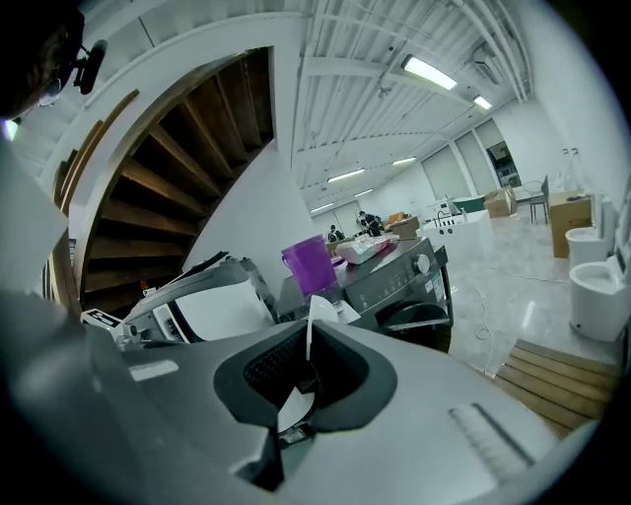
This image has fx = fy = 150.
Query: Estimate the camera's range to point (256, 161). Use cm. Number only.
Result: 173.0
Query: Estimate the camera's range to point (304, 172). Use cm. Number only.
Result: 330.6
Query: Estimate the camera's range to the cup seen at (310, 263). Use cm. Number only.
Result: 46.8
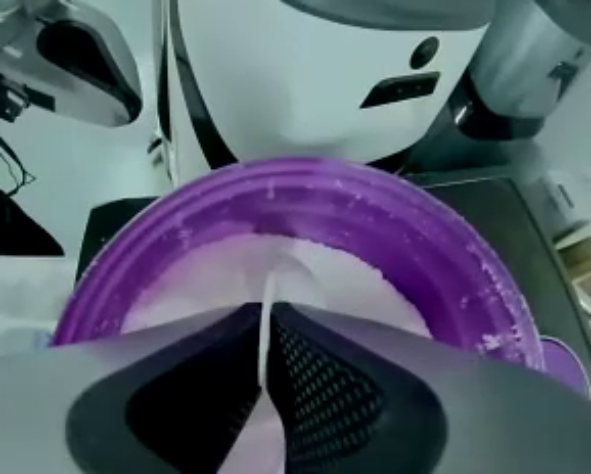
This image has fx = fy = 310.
Query: Estimate the camera's range to point (258, 125). Use cm. Number only.
Result: 40.6
Query: Estimate the camera's range to point (23, 276). Use cm. Number only.
Result: 24.8
Query: Estimate the camera's range to point (127, 291). Use cm. Number only.
Result: 12.5
